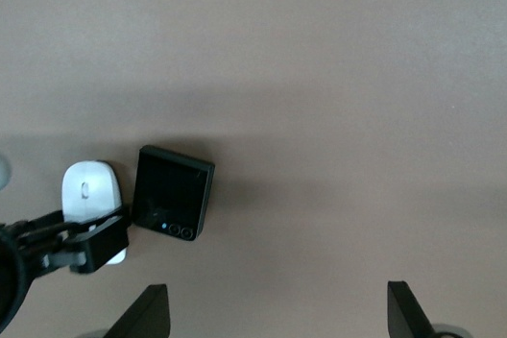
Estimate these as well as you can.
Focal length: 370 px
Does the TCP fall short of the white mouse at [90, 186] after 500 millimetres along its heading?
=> No
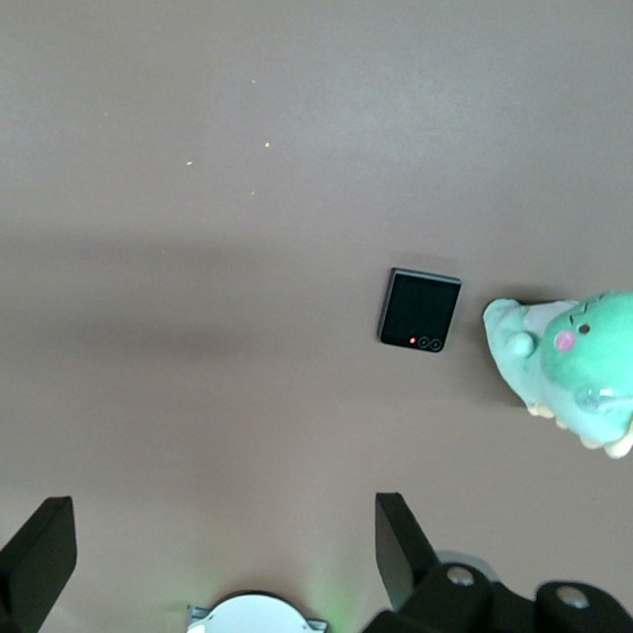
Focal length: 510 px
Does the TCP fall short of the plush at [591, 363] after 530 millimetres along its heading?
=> No
